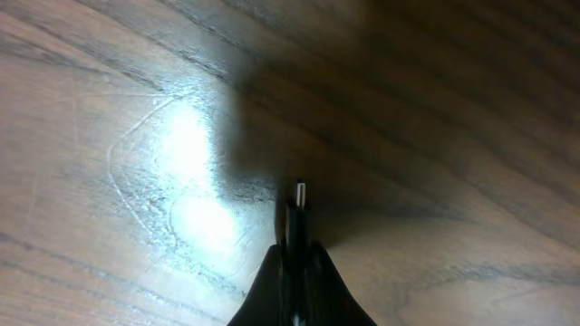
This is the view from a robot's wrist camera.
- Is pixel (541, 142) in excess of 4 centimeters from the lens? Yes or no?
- yes
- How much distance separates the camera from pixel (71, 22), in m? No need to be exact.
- I'd say 0.07 meters.
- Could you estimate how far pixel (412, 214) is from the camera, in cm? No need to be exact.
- Roughly 10 centimeters.
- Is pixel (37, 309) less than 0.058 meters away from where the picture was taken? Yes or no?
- no
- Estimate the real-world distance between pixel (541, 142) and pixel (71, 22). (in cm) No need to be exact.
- Somewhere around 13 centimeters.
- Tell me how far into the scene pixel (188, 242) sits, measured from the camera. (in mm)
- Around 102 millimeters.
